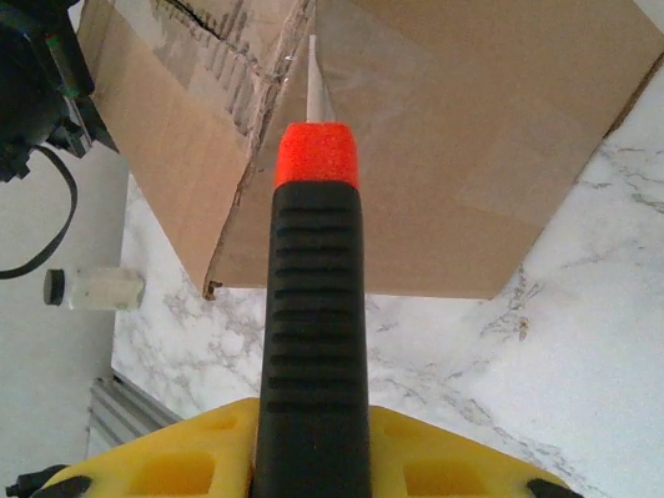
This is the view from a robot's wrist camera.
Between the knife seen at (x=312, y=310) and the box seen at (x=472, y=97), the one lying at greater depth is the box.
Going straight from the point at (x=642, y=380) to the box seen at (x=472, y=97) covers 5.4 in.
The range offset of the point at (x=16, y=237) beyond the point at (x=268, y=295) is 22.7 in.
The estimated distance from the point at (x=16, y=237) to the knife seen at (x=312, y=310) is 28.3 in.
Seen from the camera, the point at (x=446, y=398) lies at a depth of 10.6 in.
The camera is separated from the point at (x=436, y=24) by 5.1 in.
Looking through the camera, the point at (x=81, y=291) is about 21.7 in away.
